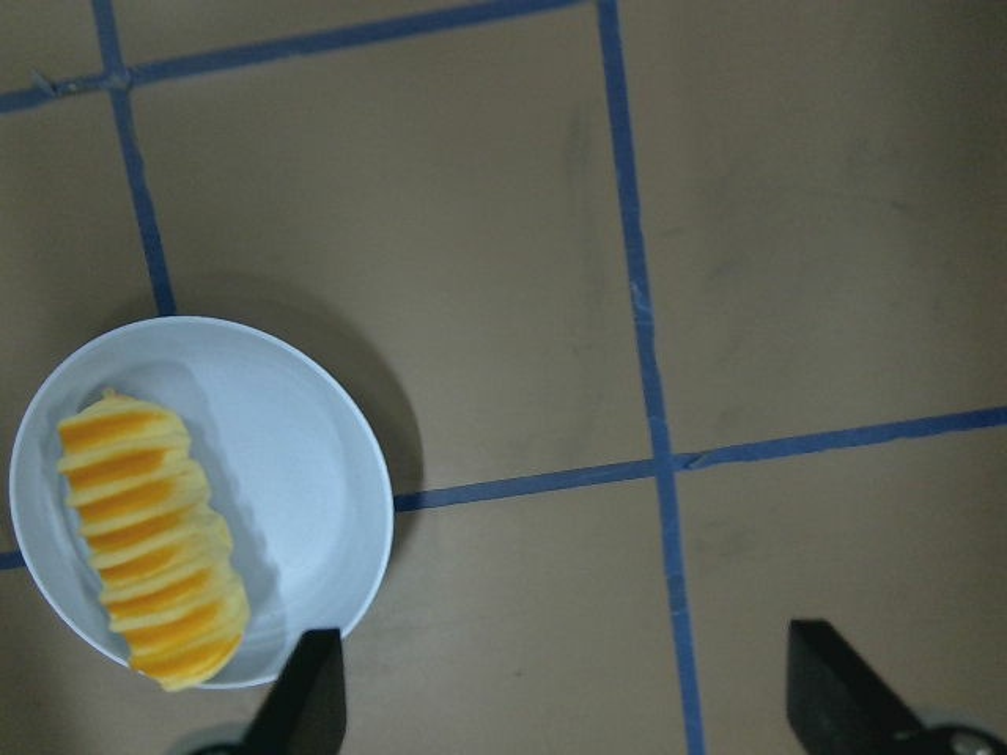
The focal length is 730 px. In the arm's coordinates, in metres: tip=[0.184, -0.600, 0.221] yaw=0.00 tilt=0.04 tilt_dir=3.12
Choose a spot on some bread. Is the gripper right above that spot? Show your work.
Bread: at (173, 596)
Where the gripper would land: (548, 439)
Error right in the picture ≈ -0.185 m
Error up in the picture ≈ -0.068 m
Picture right, in the arm's axes = (cos(yaw), sin(yaw)) = (cos(0.00), sin(0.00)) = (1.000, 0.000)
Picture up, in the arm's axes = (-sin(yaw), cos(yaw)) = (0.000, 1.000)
Move = error right * picture right + error up * picture up = -0.185 * (1.000, 0.000) + (-0.068) * (0.000, 1.000) = (-0.185, -0.068) m
New position = tip + move = (0.184, -0.600) + (-0.185, -0.068) = (-0.001, -0.668) m
Distance to move = sqrt((-0.185)^2 + (-0.068)^2) = 0.197 m
Lined up (within 0.02 m)? 0.197 >= 0.02, so no
